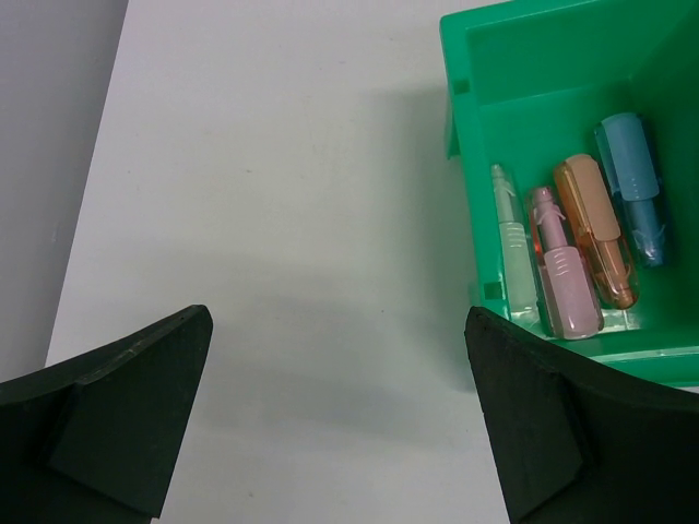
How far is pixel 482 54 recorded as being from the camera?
0.671ft

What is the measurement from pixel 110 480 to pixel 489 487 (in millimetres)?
205

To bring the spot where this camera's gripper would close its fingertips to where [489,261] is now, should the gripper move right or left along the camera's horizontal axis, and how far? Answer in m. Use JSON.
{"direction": "right", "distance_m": 0.061}

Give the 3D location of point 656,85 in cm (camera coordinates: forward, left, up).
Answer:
(21.9, -15.8, 9.4)

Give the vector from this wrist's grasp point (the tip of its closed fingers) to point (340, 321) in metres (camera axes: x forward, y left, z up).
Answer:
(0.109, 0.002, -0.016)

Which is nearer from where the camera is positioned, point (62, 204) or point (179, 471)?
point (179, 471)

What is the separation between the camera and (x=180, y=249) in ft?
0.94

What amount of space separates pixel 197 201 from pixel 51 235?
0.19m

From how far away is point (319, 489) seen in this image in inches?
9.81

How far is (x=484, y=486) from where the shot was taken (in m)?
0.23

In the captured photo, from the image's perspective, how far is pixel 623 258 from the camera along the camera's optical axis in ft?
0.72

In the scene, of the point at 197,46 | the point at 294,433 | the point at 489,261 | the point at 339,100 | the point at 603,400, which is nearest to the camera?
the point at 603,400

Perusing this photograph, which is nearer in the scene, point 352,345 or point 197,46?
point 352,345

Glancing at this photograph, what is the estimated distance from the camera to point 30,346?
0.38 meters

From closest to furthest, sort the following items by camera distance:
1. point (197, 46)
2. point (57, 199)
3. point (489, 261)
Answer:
point (489, 261), point (197, 46), point (57, 199)

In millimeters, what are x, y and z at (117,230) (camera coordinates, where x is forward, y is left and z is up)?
(296, 164, 26)

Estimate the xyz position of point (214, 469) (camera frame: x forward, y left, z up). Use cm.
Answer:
(26.2, 8.6, -12.6)

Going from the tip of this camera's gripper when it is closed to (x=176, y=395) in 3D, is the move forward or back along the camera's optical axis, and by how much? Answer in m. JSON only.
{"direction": "back", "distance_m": 0.027}

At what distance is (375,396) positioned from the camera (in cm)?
25.0

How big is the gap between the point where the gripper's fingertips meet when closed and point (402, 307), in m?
0.11

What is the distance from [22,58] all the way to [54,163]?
8.2 centimetres

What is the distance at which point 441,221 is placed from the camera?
0.26 m

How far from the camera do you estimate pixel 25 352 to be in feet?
1.23

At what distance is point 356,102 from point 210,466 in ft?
0.81

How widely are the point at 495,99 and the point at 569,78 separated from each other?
4.0 centimetres

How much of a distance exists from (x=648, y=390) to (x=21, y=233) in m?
0.44

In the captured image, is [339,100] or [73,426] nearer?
[73,426]
